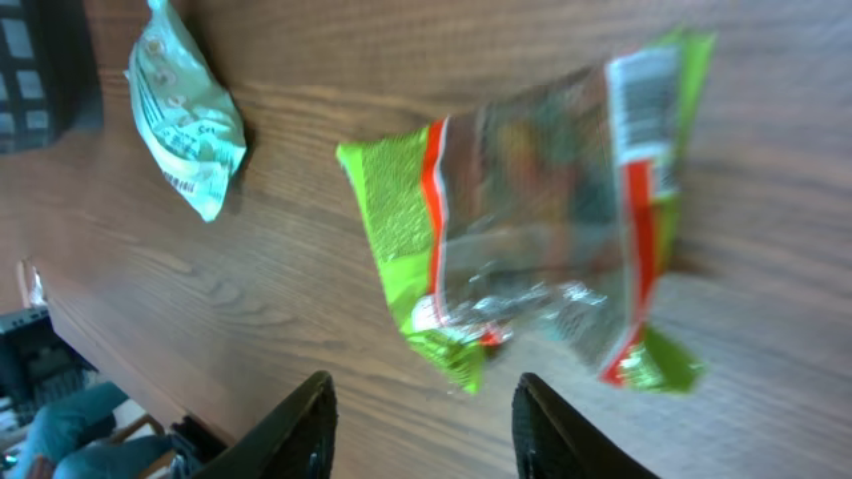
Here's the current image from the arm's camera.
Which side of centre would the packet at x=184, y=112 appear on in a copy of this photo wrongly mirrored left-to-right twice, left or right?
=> Left.
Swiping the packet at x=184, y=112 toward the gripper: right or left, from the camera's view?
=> Right.
